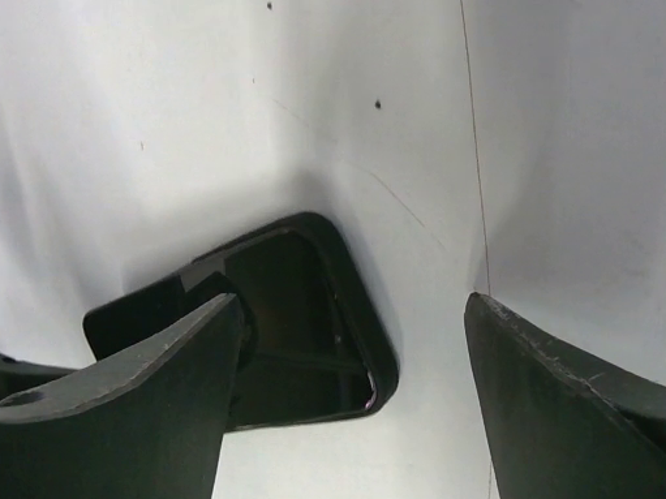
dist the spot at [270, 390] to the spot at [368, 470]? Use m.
0.051 m
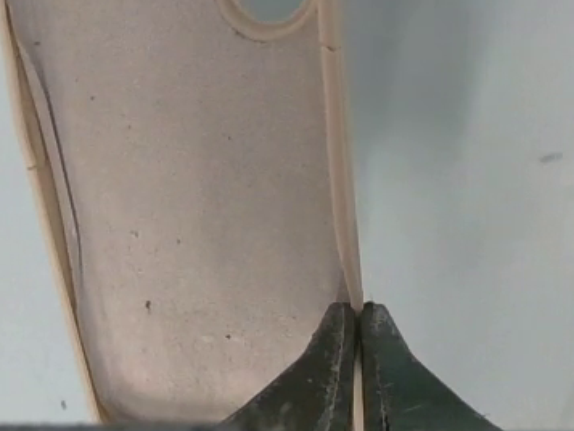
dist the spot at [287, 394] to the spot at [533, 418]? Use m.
0.160 m
